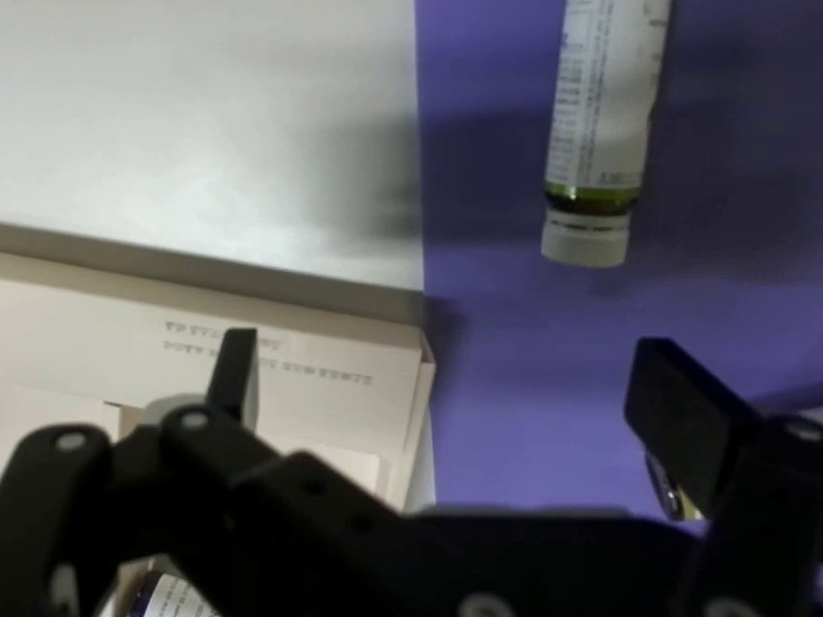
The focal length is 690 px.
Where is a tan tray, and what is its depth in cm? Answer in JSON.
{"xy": [21, 310], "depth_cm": 20.9}
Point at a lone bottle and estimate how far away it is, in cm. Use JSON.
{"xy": [608, 93], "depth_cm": 16.9}
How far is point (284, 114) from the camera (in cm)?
20.7
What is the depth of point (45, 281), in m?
0.212
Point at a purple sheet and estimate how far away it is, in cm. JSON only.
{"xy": [522, 390], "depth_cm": 22.0}
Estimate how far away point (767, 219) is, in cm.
19.4
